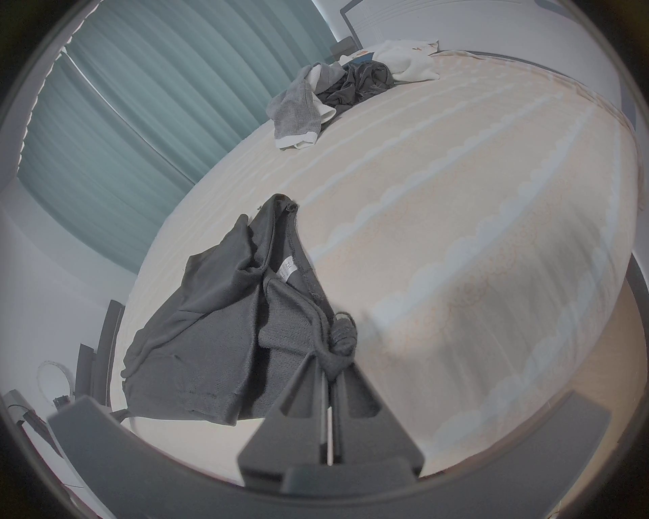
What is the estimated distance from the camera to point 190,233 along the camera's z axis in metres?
0.402

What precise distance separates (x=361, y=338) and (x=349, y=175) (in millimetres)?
165

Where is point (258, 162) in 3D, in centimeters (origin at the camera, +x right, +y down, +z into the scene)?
(-16.4, -24.2, 39.1)

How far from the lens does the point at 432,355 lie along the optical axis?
0.073m

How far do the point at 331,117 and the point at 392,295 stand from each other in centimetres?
36.6

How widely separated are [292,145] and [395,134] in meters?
0.210

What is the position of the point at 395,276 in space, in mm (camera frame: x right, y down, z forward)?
(45, 11, 105)

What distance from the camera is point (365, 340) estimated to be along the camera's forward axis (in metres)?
0.094

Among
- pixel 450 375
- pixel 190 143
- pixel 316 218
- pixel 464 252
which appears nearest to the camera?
pixel 450 375

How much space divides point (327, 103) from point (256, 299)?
1.344 ft

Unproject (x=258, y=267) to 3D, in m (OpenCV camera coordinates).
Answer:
(-0.058, 0.008, 0.149)

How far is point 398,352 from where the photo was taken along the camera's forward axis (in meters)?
0.083

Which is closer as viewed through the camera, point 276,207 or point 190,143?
point 276,207

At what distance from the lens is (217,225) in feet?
1.002

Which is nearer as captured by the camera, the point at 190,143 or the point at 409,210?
the point at 409,210

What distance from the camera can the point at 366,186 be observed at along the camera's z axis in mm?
161

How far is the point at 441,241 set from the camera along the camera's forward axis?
10.0cm

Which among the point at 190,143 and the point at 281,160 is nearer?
the point at 281,160

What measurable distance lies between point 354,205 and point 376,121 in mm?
195

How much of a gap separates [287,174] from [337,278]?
21.4 centimetres

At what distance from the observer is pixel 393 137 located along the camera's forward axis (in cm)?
18.5

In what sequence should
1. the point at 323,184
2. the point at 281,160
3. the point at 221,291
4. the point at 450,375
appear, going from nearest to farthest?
1. the point at 450,375
2. the point at 221,291
3. the point at 323,184
4. the point at 281,160

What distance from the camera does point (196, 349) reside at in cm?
14.6
